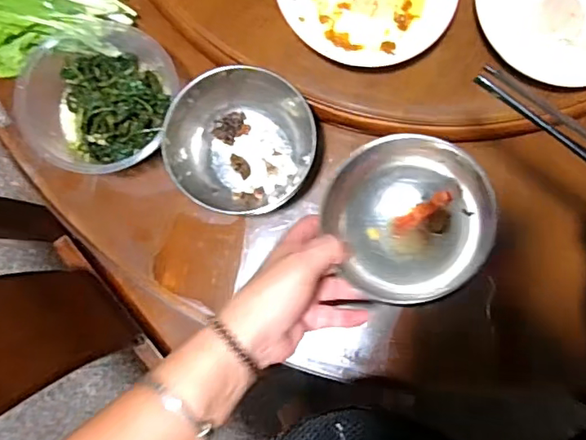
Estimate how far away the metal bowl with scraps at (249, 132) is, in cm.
53.6
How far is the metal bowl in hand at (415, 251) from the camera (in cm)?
40.7
